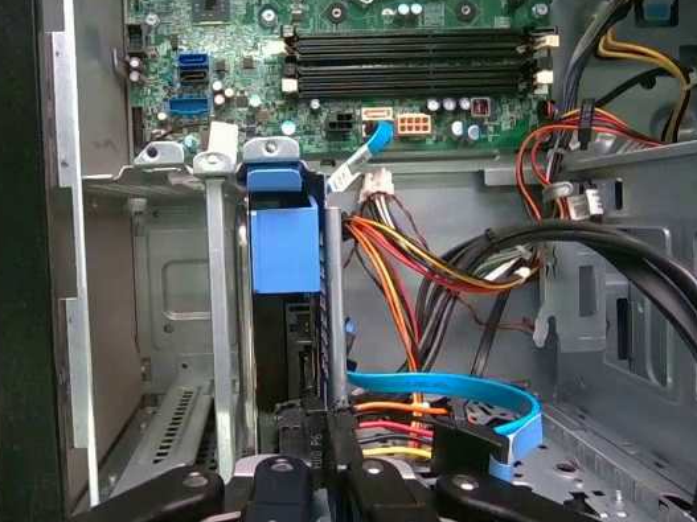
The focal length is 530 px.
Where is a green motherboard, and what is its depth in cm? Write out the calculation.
Pixel: (246, 0)
Edges: (128, 33), (532, 33)
Apparent size = 532 - 128 = 404 px
True size ≈ 22.9 cm
Depth = focal length * true size / apparent size = 530 * 22.9 / 404 = 30.0 cm
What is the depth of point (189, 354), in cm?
32.1
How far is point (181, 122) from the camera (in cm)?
30.1
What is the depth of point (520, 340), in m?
0.32
